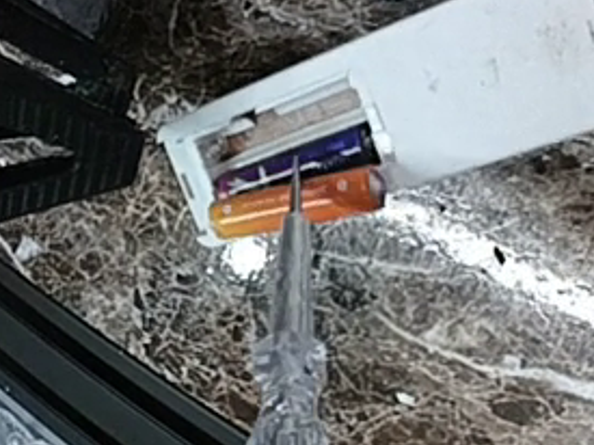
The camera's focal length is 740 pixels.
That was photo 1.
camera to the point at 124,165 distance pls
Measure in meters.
About 0.163 m from the camera.
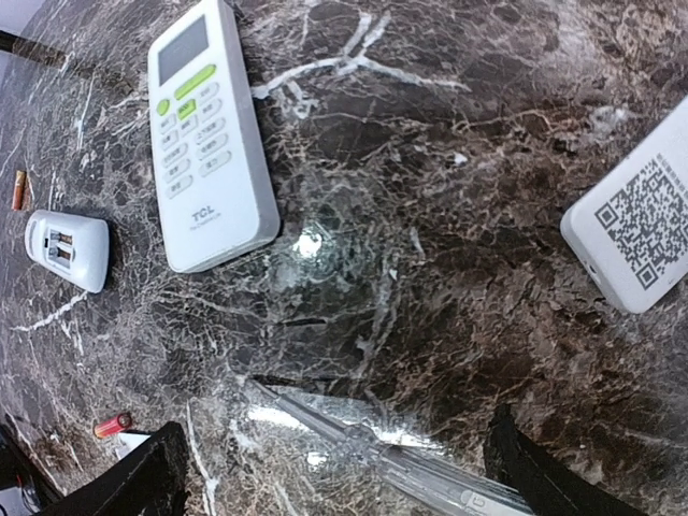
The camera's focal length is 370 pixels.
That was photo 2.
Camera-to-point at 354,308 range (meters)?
Approximately 0.130 m.
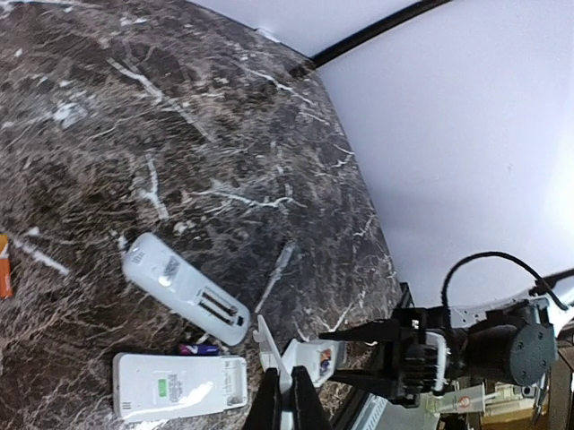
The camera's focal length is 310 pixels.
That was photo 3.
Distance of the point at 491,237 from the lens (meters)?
Close to 0.701 m.
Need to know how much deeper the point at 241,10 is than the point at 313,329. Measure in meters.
My estimate is 0.117 m.
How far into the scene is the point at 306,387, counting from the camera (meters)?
It's about 0.076 m away.
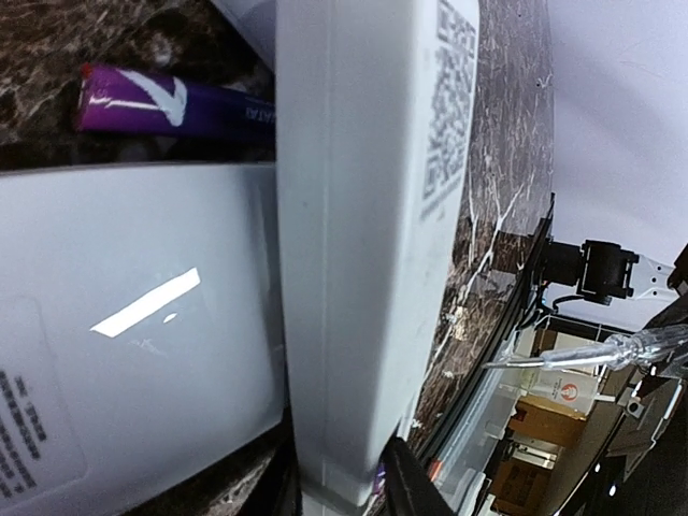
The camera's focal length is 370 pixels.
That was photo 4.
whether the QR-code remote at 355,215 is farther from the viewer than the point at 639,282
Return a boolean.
false
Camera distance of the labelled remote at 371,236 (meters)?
Depth: 0.048 m.
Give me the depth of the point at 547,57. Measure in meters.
Its depth is about 0.423 m.
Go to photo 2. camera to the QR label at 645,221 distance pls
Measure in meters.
Roughly 0.072 m from the viewpoint.
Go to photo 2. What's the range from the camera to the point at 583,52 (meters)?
Around 0.094 m.
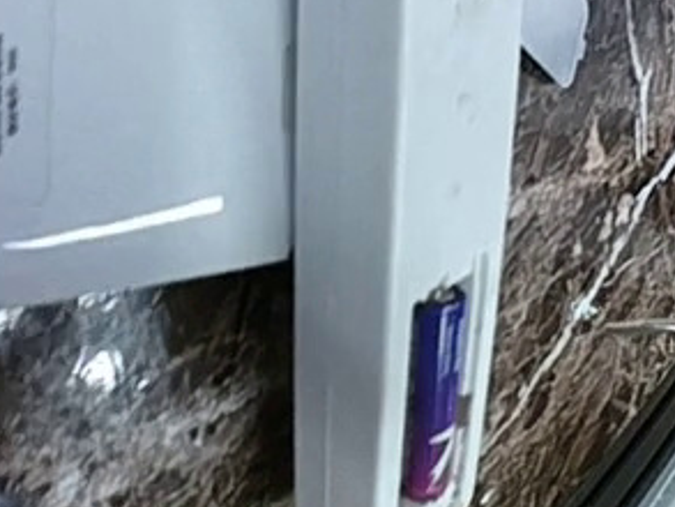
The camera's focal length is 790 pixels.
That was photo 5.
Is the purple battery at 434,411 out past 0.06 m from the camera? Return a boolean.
true
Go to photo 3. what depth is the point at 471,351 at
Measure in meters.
Somewhere near 0.242 m.
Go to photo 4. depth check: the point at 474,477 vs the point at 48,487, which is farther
I think the point at 474,477.
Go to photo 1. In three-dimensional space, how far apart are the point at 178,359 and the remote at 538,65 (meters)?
Straight line: 0.148 m.
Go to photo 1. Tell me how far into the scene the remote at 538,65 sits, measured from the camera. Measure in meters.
It's 0.141 m away.
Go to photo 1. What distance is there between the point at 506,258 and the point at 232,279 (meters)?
Roughly 0.081 m.
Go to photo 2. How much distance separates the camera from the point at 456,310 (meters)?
Estimated at 0.115 m.
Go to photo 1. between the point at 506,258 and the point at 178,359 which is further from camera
The more distant is the point at 178,359.
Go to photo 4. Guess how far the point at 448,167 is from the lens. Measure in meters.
It's 0.058 m away.
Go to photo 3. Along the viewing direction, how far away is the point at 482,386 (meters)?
That's 0.658 m.
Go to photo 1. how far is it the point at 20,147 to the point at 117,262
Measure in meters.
They're about 0.057 m apart.
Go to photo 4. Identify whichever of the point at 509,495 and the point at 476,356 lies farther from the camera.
The point at 509,495 lies farther out.
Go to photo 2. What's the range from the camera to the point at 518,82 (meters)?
Maybe 0.105 m.
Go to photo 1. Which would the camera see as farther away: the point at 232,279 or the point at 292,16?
The point at 232,279 sits farther back.
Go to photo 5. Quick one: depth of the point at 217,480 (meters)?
0.145 m, roughly.
